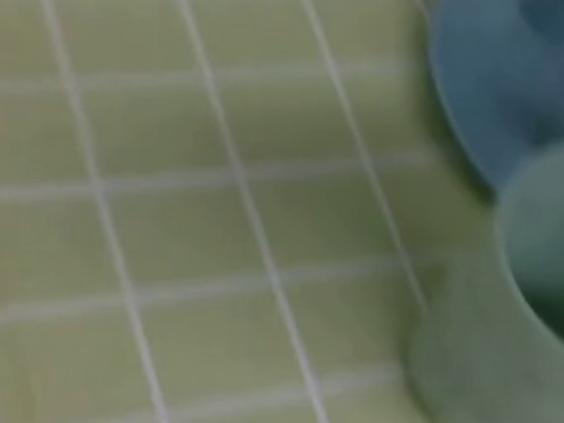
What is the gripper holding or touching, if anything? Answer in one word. Nothing
What is the distance between the camera and the spot at (493, 55)? Tell me briefly. 50.6 centimetres.
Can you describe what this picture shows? A blurry view of a yellow-green surface with a grid of pale lines, with a pale green cup-like object and a blue rounded object at the right edge.
Tell me the distance from the camera to point (511, 22). Answer in a sentence. Its depth is about 51.6 centimetres.
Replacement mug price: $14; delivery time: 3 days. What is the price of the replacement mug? 14 dollars
How far is the spot at (493, 55) from point (562, 322)? Answer in a sentence. That's roughly 12.8 centimetres.
